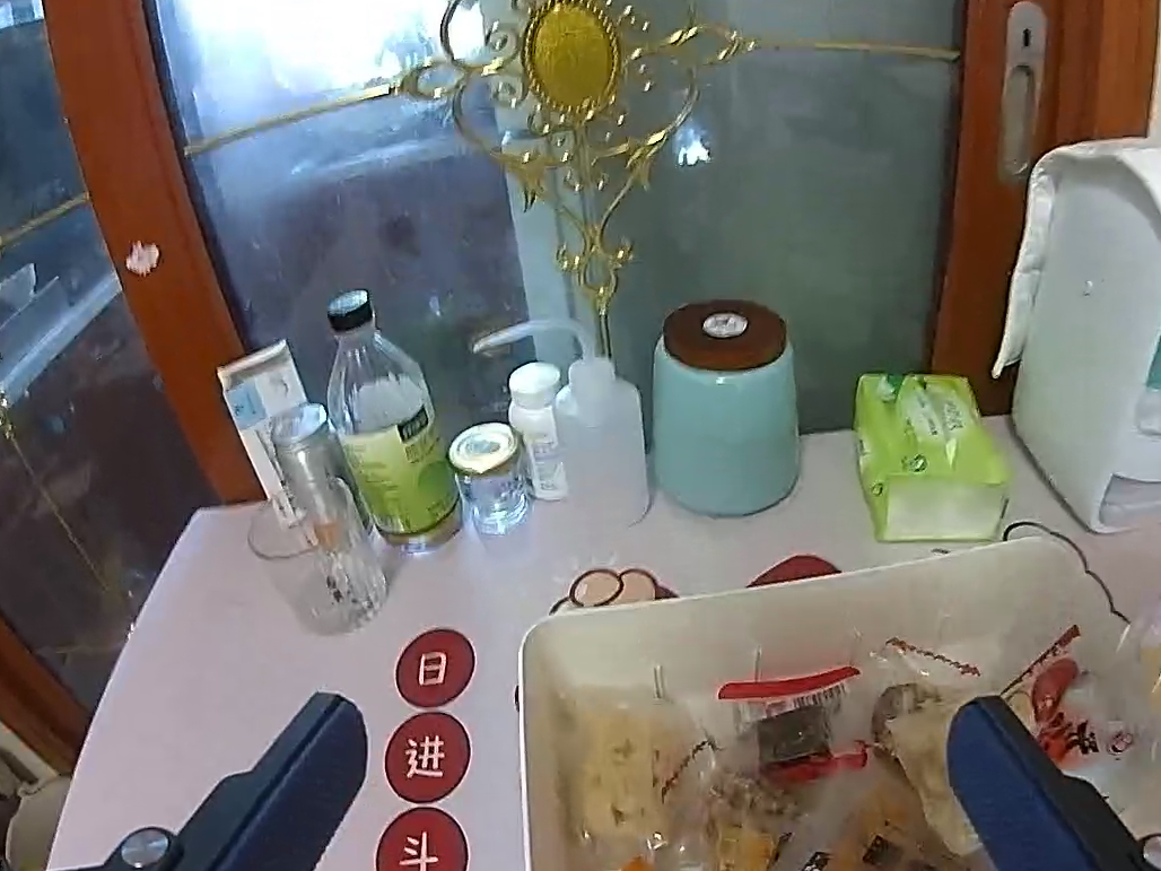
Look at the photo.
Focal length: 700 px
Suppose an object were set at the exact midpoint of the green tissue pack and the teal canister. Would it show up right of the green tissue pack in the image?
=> No
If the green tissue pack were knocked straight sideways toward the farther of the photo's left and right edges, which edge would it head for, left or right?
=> Left
